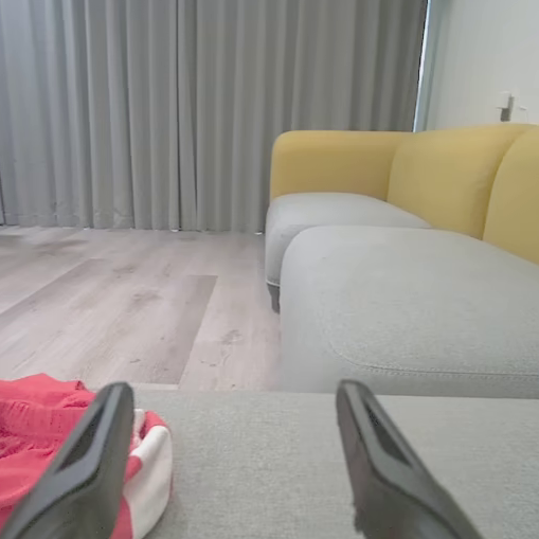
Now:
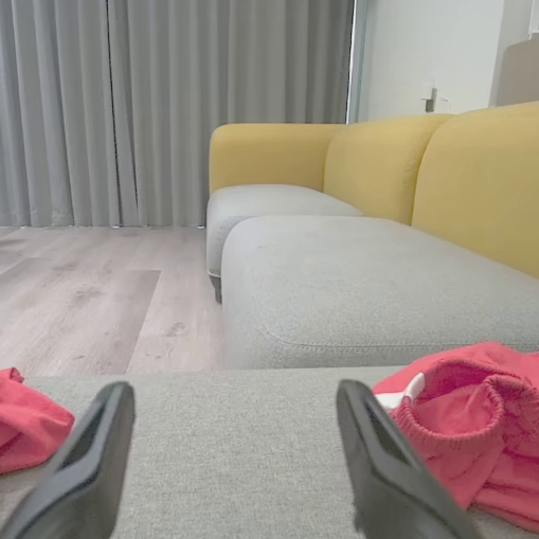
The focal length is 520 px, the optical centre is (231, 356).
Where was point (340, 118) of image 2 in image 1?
[407, 125]
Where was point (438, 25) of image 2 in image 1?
[519, 32]
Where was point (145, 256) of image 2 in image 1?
[203, 261]
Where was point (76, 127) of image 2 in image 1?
[142, 132]
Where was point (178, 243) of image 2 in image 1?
[236, 249]
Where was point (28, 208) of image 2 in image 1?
[91, 209]
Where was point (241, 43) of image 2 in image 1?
[309, 50]
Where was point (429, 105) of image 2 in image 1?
[505, 114]
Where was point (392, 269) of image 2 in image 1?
[468, 289]
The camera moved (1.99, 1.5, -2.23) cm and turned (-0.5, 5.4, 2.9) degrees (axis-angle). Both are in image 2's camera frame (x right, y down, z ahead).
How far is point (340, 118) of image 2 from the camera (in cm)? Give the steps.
In image 1: (407, 125)
Lens distortion: small
With the camera's turn undone = (407, 125) rotated by (0.5, -5.4, -2.9) degrees = (343, 118)
Shift in x = 343 - 340 = 3 px, too small to triangulate
Estimated depth: about 348.7 cm
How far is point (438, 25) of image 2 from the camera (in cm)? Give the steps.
In image 1: (519, 32)
Lens distortion: too large to triangulate
Estimated depth: about 211.0 cm
